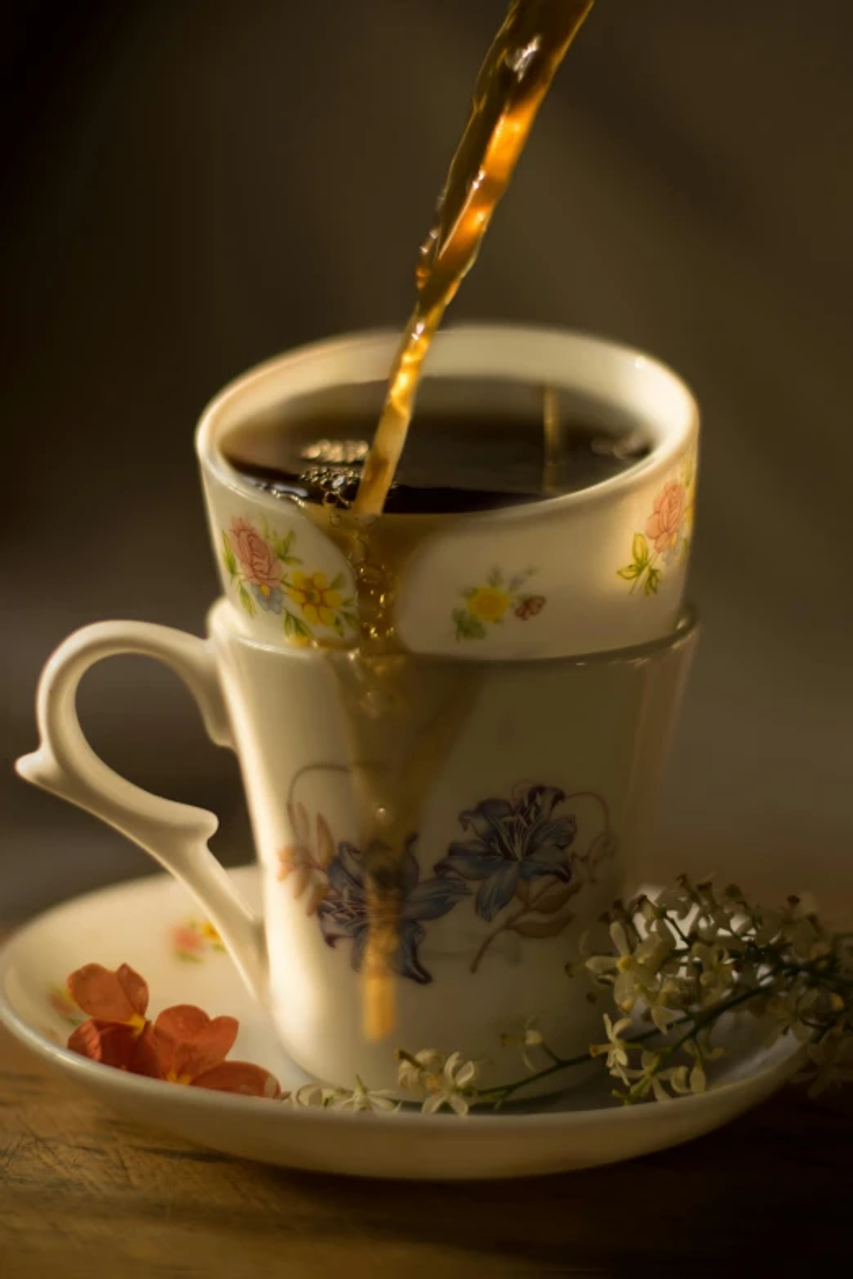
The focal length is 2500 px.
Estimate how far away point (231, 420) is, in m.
0.397
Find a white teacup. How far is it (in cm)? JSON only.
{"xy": [464, 846], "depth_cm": 37.6}
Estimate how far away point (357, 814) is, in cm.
37.8
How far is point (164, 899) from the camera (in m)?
0.452
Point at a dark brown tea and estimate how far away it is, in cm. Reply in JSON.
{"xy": [440, 446], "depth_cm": 42.2}
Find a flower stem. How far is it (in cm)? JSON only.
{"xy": [634, 1039], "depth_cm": 39.8}
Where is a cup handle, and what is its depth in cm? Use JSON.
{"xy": [128, 799], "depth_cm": 40.4}
